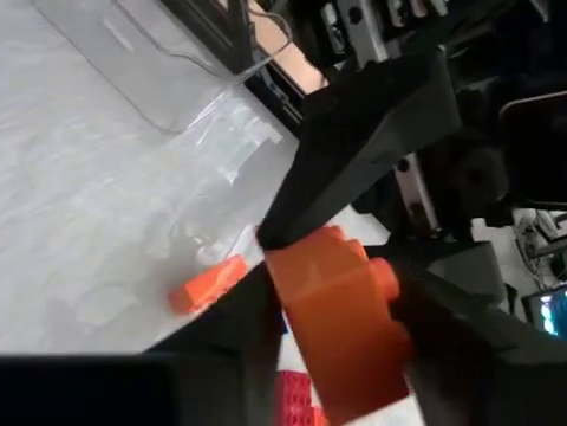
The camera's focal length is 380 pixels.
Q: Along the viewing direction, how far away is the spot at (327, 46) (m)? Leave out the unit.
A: 0.168
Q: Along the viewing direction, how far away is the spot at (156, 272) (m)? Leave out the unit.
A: 0.332
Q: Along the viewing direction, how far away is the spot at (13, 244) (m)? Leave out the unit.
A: 0.275
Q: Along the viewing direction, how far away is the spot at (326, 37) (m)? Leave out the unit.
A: 0.167
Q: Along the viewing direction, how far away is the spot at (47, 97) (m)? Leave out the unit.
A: 0.340
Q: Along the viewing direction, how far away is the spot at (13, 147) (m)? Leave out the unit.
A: 0.303
